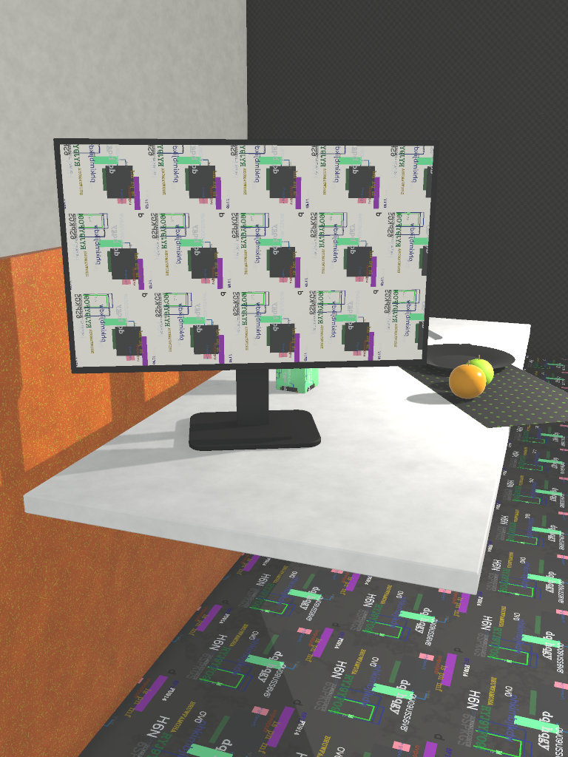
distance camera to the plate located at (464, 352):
183cm
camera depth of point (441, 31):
447cm
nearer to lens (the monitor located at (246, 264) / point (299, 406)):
The monitor located at (246, 264)
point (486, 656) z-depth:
185cm
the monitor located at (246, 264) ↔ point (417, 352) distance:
33cm
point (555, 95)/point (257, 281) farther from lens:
Point (555, 95)
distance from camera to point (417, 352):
132cm
